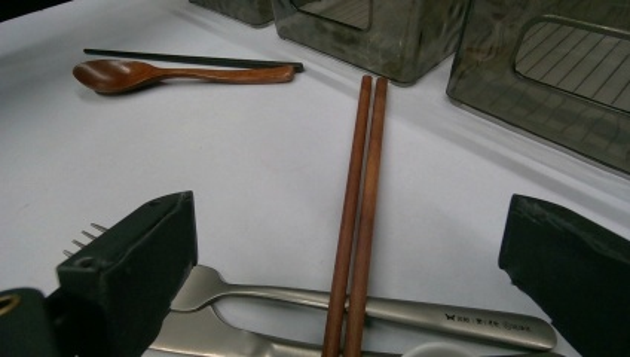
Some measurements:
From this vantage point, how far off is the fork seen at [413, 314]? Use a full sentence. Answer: Along the camera's viewing axis, the fork seen at [413, 314] is 12.4 cm out.
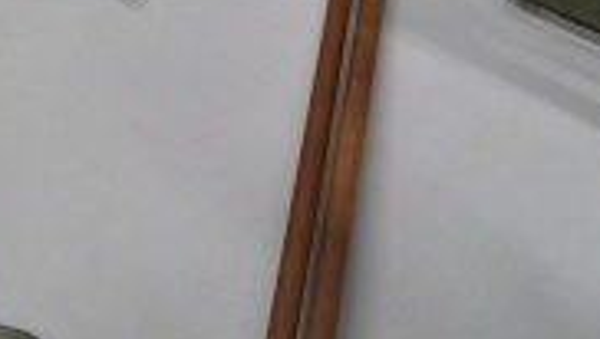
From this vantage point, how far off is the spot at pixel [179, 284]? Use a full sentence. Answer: Along the camera's viewing axis, the spot at pixel [179, 284] is 17.1 cm out.
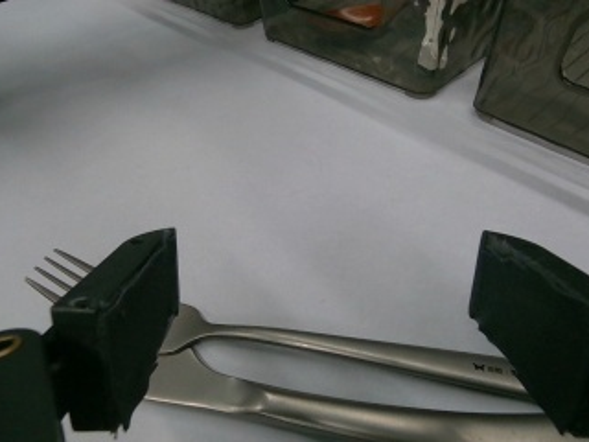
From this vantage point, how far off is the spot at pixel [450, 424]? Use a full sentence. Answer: Along the camera's viewing axis, the spot at pixel [450, 424] is 11.7 cm out.
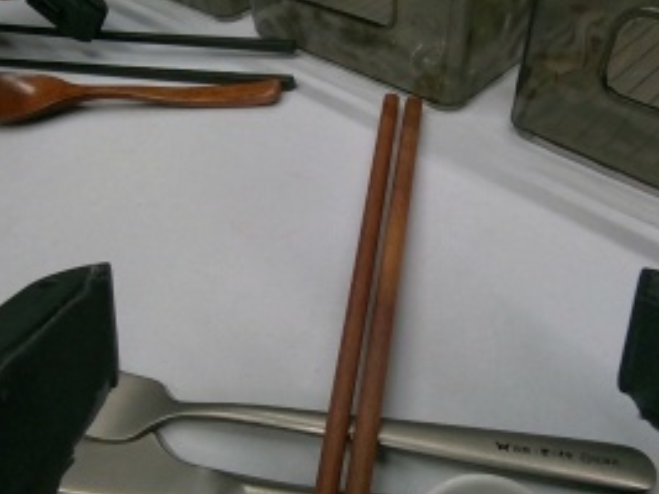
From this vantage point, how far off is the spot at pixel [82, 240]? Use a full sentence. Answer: Along the camera's viewing axis, the spot at pixel [82, 240] is 21.6 cm out.
